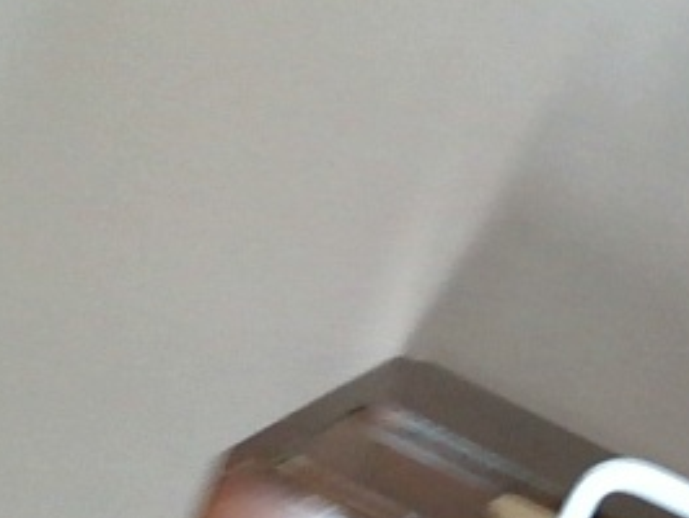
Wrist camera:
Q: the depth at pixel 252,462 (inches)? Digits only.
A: 10.8
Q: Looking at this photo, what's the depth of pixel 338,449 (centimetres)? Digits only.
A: 30.1
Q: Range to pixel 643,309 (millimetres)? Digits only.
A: 441
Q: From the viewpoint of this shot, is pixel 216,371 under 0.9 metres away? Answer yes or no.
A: yes
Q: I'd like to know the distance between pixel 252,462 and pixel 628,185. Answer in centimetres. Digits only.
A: 24.3
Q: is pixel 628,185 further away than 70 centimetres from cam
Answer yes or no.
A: no
